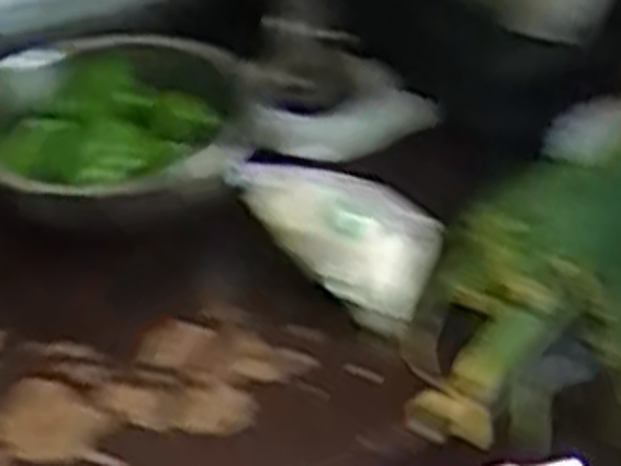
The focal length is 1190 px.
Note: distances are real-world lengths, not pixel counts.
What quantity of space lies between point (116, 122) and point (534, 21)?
31.9 cm

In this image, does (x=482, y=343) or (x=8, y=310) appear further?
(x=8, y=310)

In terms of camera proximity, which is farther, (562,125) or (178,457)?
(562,125)

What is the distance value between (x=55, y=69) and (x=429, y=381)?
0.367m

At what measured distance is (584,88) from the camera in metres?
0.884

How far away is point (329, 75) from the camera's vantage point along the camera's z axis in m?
0.951

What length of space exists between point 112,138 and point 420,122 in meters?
0.251

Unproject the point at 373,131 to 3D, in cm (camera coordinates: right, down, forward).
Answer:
(5.1, -8.2, 96.3)

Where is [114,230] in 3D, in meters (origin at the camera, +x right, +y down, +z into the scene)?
(-0.131, -0.002, 0.813)

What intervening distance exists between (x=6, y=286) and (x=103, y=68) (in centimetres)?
17.7

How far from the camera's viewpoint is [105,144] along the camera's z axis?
874 mm

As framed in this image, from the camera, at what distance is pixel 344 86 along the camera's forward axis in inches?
37.97

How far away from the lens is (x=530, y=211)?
2.717 ft

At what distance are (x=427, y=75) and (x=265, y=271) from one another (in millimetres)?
277

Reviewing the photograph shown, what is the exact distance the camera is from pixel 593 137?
0.860m

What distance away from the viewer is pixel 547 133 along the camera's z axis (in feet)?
2.938

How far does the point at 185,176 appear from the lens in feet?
2.719

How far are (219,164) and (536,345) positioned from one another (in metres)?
0.245

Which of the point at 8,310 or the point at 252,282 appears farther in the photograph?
the point at 8,310

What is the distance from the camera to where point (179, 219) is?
0.811 metres

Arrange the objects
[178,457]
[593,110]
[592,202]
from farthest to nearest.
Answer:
[593,110] > [592,202] > [178,457]

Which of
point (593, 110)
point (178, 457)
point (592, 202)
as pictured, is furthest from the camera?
point (593, 110)

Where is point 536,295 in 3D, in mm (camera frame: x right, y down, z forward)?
(146, 41, 769)
